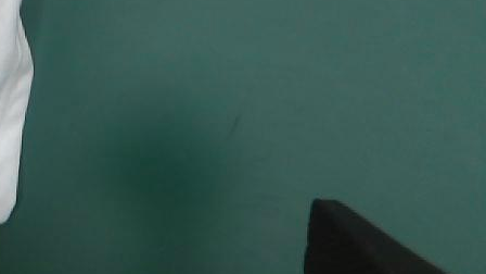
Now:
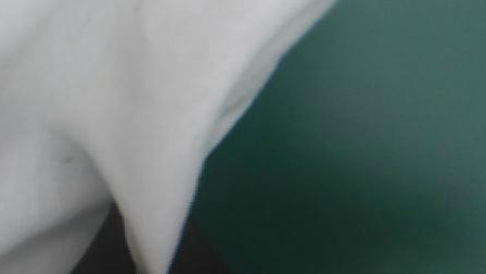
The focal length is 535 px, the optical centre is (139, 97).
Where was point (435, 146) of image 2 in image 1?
[70, 74]
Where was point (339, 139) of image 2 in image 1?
[38, 79]
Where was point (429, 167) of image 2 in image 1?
[70, 83]
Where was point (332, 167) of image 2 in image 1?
[38, 90]
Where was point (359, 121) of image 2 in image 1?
[43, 71]
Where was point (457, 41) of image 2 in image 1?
[69, 37]
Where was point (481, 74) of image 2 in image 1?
[79, 47]
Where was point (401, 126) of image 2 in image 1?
[58, 70]
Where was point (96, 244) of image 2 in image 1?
on the gripper
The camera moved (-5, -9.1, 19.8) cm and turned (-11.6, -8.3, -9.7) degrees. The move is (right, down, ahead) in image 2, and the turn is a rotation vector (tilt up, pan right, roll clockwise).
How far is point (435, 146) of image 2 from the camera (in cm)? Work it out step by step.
In image 1: (70, 74)
Lens distortion: small
With the camera's turn undone = (70, 74) rotated by (11.6, 8.3, 9.7) degrees = (161, -41)
Disparity in x = 161 - 435 = -274 px
Pixels from centre = 161 - 139 = 22 px
Depth = (focal length · move right - pixels from centre · move ahead) / disparity = (535 · (-5) - 22 · 19.8) / (-274) = (-2675 - 435.6) / (-274) = -3110.6 / (-274) = 11.4 cm
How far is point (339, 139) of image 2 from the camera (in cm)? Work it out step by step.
In image 1: (38, 79)
Lens distortion: small
With the camera's turn undone = (38, 79) rotated by (11.6, 8.3, 9.7) degrees = (129, -41)
Disparity in x = 129 - 339 = -210 px
Pixels from centre = 129 - 139 = -10 px
Depth = (focal length · move right - pixels from centre · move ahead) / disparity = (535 · (-5) - (-10) · 19.8) / (-210) = (-2675 - (-198)) / (-210) = -2477 / (-210) = 11.8 cm
